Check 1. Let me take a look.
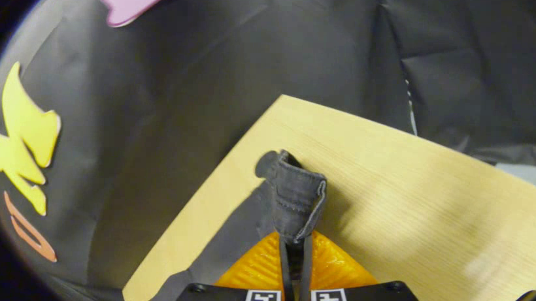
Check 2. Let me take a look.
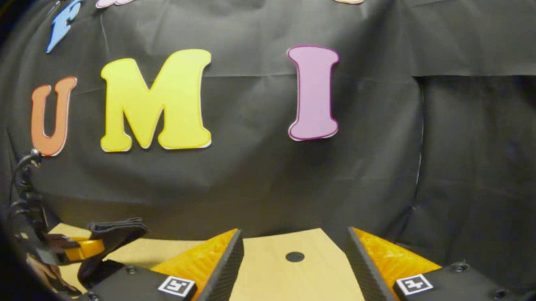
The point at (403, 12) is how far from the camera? 53.5 centimeters
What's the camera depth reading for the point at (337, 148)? 61.4 centimeters
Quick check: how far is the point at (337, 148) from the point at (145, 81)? 61.2 centimeters
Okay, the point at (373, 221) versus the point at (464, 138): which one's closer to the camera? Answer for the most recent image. The point at (464, 138)
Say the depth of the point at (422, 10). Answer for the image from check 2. 45.7 centimeters
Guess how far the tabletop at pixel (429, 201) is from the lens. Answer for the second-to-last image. 13.0 centimeters
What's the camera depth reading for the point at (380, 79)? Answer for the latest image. 59.8 centimeters
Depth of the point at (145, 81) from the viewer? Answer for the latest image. 49.2 centimeters
